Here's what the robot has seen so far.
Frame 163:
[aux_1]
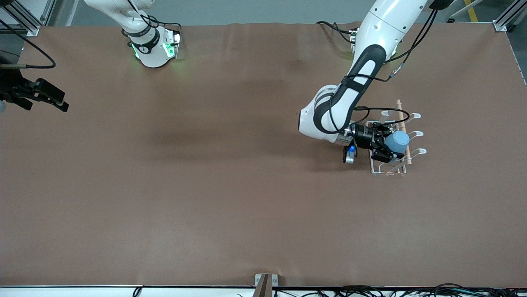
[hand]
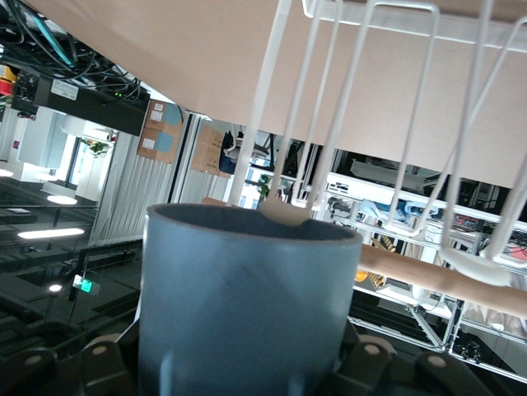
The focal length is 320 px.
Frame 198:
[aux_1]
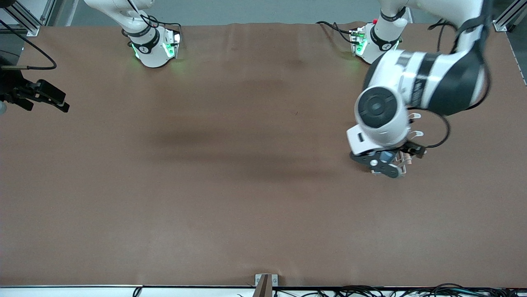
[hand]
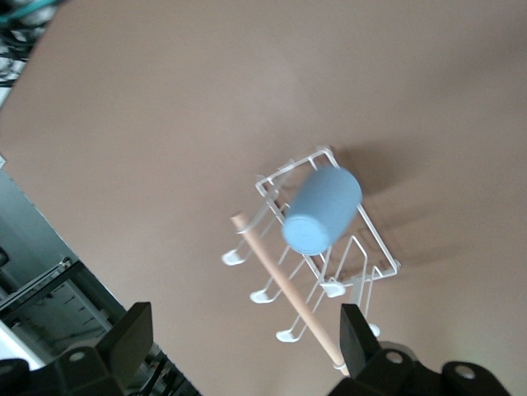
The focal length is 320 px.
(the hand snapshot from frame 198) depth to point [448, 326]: 0.52 metres
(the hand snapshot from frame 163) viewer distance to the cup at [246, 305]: 0.09 metres
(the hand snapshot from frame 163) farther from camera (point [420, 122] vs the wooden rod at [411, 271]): Point [420, 122]
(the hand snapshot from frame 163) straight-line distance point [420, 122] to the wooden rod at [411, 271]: 0.37 metres
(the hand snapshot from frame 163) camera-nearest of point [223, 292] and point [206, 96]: Point [223, 292]
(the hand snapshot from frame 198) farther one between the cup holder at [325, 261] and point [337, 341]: Point [337, 341]
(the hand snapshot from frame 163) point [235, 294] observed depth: 0.09 metres
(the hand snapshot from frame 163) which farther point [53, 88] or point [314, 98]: Point [53, 88]
